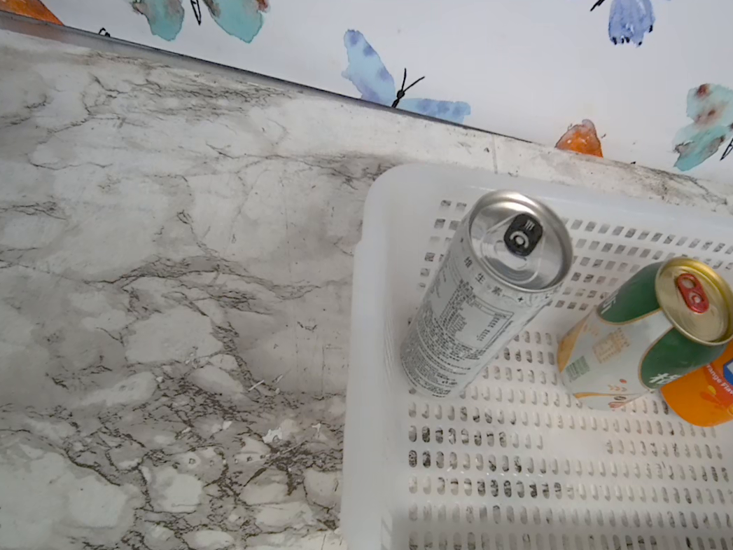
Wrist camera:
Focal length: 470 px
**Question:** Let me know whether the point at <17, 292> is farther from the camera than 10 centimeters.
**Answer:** yes

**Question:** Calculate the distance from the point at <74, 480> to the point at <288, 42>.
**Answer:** Roughly 37.2 centimeters.

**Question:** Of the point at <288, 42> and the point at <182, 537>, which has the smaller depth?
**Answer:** The point at <182, 537>, by the look of it.

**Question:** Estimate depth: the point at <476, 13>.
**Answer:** Roughly 41.9 centimeters.

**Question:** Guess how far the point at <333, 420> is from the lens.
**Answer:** Somewhere near 31.1 centimeters.

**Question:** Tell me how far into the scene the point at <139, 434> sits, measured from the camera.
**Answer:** I'd estimate 29.3 centimeters.

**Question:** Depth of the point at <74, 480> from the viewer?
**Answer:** Around 27.5 centimeters.

